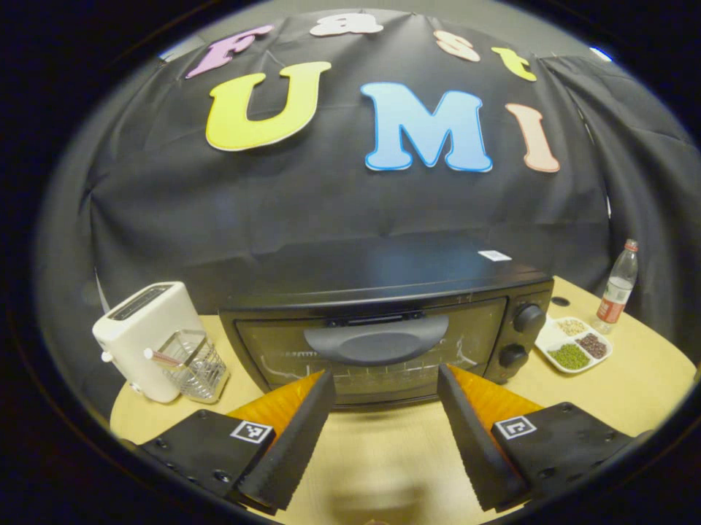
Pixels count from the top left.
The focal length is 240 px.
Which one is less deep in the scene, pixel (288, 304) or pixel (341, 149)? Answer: pixel (288, 304)
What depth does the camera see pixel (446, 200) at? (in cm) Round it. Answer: 57 centimeters
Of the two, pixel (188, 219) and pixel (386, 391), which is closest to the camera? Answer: pixel (386, 391)
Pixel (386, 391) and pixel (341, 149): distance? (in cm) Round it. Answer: 57 centimeters
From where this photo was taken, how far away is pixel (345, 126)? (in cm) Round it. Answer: 51 centimeters
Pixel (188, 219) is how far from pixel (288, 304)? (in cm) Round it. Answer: 56 centimeters
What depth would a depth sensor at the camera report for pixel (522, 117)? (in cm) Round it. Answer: 50 centimeters
